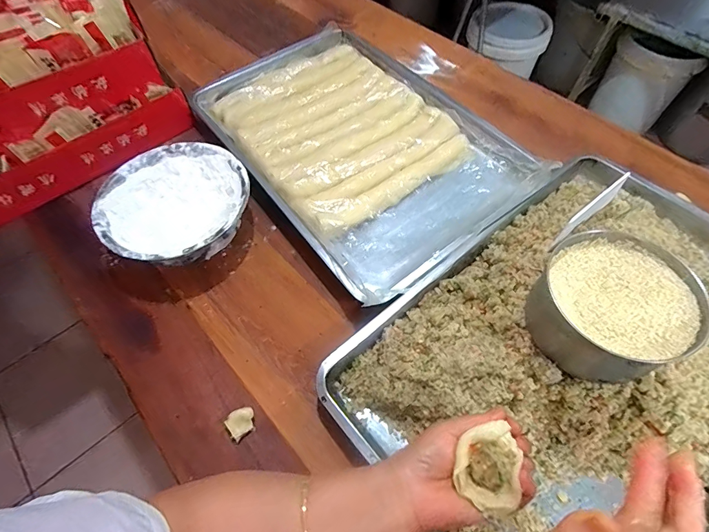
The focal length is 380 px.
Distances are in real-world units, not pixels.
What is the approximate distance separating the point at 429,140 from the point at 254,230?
347 mm

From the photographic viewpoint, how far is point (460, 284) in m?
0.525

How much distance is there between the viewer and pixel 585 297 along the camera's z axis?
0.395m

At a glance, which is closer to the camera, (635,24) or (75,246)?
(75,246)

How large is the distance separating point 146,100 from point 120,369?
483 mm

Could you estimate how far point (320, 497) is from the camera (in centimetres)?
32.6

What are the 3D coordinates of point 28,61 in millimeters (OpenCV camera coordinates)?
(-512, -320, 600)

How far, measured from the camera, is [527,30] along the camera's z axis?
4.709ft

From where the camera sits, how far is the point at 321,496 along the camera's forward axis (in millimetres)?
327

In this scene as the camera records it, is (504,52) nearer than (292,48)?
No

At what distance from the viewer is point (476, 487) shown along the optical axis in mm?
322

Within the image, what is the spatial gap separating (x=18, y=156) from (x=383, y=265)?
621 millimetres

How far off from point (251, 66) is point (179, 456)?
739mm

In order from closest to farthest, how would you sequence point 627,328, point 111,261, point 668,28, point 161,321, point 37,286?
point 627,328 < point 161,321 < point 111,261 < point 668,28 < point 37,286

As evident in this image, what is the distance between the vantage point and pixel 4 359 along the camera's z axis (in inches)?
48.29

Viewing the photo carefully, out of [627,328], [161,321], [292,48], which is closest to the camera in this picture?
[627,328]

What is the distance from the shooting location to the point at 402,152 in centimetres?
67.3

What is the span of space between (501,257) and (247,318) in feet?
1.228

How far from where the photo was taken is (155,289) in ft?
1.950

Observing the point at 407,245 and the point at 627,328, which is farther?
the point at 407,245

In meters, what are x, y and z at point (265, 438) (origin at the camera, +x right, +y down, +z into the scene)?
(-0.110, 0.214, 0.474)

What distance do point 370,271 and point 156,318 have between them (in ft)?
1.054

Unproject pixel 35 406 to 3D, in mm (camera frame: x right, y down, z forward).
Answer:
(-972, 427, 1165)
